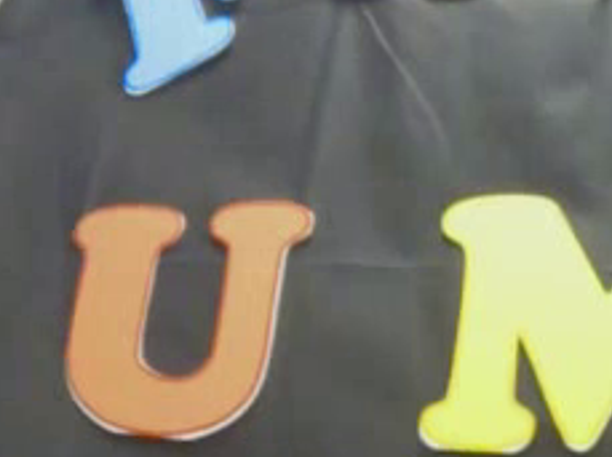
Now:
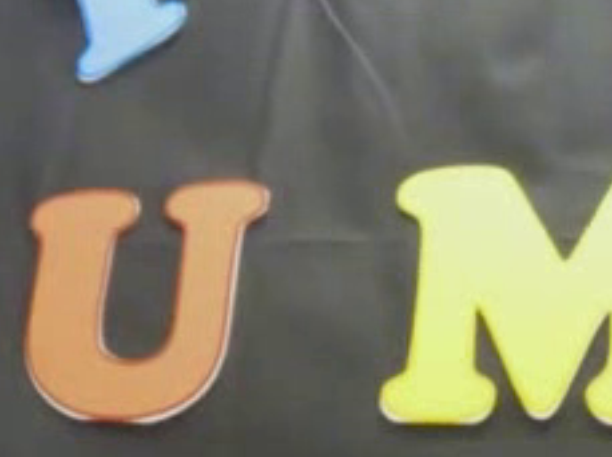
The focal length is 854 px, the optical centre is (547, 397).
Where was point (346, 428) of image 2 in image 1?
[385, 453]
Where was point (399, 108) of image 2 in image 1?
[446, 134]
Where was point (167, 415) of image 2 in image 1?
[206, 433]
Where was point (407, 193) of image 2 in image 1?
[452, 220]
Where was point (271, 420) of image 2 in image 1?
[310, 442]
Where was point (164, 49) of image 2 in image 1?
[212, 65]
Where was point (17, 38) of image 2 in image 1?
[64, 48]
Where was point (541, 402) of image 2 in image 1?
[580, 434]
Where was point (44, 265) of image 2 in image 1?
[86, 278]
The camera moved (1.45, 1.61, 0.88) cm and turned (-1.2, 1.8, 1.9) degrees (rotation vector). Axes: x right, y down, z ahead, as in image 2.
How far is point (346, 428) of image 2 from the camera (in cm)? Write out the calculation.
Match in image 1: (385, 453)
Lens distortion: too large to triangulate
Depth ≈ 83.3 cm
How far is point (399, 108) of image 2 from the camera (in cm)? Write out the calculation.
Match in image 1: (446, 134)
Lens distortion: too large to triangulate
Depth ≈ 85.9 cm
